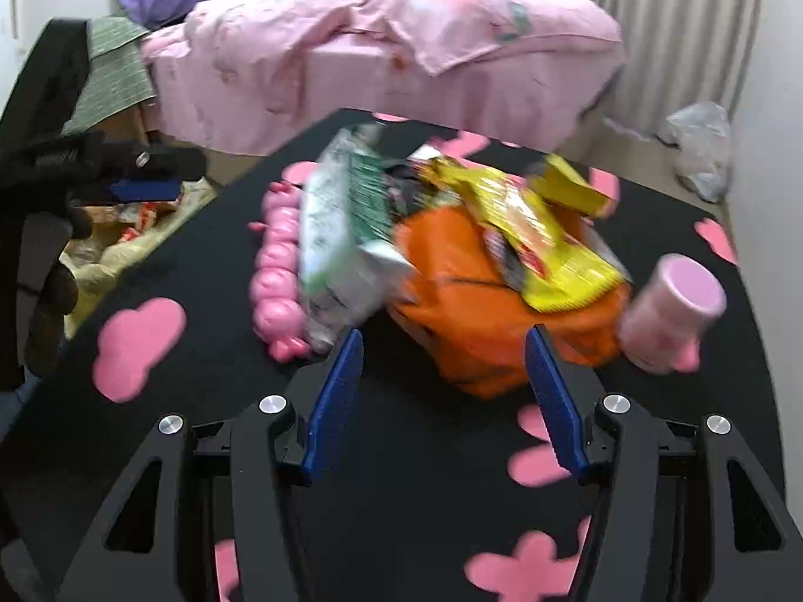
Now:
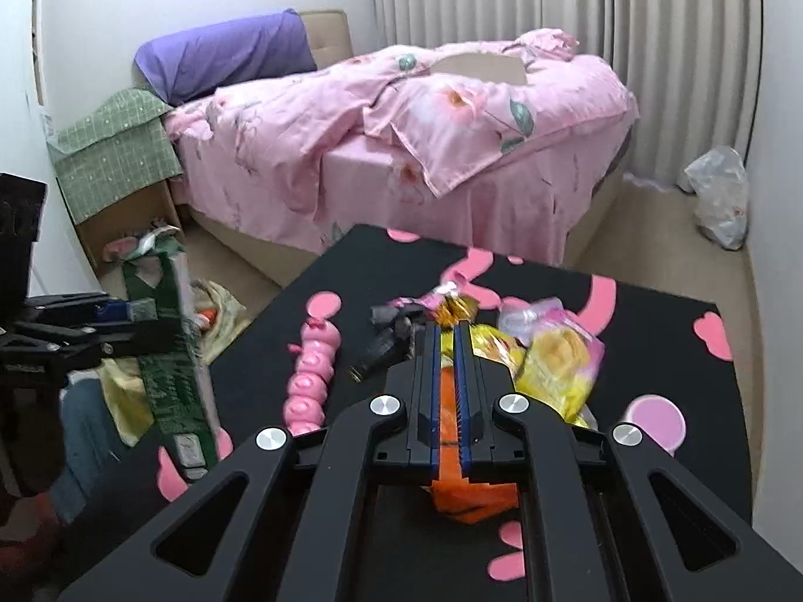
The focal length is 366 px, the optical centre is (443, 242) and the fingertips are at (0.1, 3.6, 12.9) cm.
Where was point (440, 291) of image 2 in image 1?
[432, 157]
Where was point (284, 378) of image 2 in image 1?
[254, 250]
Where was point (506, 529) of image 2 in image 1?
[525, 413]
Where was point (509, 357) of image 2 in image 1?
[521, 204]
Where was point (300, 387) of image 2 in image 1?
[272, 257]
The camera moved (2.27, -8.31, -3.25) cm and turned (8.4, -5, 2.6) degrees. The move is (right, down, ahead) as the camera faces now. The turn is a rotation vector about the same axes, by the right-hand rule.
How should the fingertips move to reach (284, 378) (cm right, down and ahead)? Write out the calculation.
Same point in image 1: (254, 250)
Lens distortion: too large to triangulate
Depth by eye ≈ 30.4 cm
Right of the camera ≈ -14.9 cm
Down from the camera ≈ 12.8 cm
Offset = (right, down, depth) − fingertips = (-14.9, 12.8, 30.4) − (0.1, 3.6, 12.9) = (-15.0, 9.2, 17.5) cm
Between the fingers? no
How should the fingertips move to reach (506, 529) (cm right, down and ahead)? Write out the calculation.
Same point in image 1: (525, 413)
Lens distortion: too large to triangulate
Depth by eye ≈ 19.7 cm
Right of the camera ≈ 4.5 cm
Down from the camera ≈ 20.3 cm
Offset = (right, down, depth) − fingertips = (4.5, 20.3, 19.7) − (0.1, 3.6, 12.9) = (4.4, 16.7, 6.8) cm
Between the fingers? no
